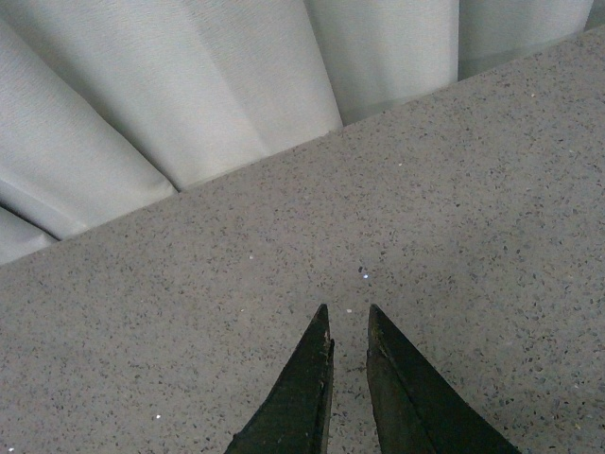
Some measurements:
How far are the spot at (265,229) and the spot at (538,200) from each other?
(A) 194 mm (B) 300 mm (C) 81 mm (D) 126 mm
A
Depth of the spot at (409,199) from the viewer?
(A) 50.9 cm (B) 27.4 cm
B
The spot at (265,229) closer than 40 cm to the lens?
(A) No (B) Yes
B
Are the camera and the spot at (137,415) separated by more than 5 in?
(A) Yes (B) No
A
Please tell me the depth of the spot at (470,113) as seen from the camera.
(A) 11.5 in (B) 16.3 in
A
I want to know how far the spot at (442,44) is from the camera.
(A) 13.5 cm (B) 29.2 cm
B
